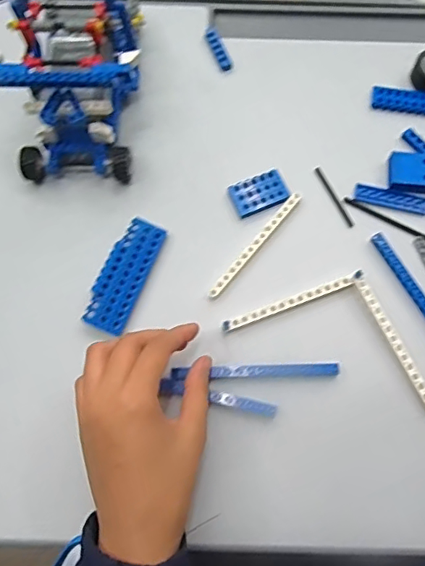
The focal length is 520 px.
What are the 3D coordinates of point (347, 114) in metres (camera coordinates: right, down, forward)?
(0.125, -0.156, 0.463)

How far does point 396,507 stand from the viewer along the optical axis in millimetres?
380

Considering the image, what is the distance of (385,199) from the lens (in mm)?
439

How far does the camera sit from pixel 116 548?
0.309m

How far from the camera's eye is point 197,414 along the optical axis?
0.342m

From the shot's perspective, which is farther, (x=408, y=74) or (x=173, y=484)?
(x=408, y=74)

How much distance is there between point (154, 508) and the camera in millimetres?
311

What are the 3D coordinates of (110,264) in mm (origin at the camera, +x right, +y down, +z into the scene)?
(-81, -16, 417)

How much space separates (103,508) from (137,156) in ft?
0.932

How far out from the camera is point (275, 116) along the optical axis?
46.8cm

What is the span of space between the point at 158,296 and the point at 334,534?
21.4cm

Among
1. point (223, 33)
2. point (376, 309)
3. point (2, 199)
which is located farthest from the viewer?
point (223, 33)

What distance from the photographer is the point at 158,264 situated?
425 millimetres

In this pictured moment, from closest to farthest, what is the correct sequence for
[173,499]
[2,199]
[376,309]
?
[173,499] → [376,309] → [2,199]

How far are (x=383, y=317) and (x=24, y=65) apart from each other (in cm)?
33.9

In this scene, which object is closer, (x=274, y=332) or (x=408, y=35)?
(x=274, y=332)

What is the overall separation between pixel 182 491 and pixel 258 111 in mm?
327

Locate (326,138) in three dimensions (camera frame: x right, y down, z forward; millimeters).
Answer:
(103, -131, 457)

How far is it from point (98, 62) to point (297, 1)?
0.244 metres

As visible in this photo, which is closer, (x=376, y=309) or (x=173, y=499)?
(x=173, y=499)

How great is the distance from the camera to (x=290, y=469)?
38.5cm

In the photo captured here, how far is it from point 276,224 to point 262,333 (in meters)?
0.094

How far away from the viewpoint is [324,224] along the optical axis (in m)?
0.438
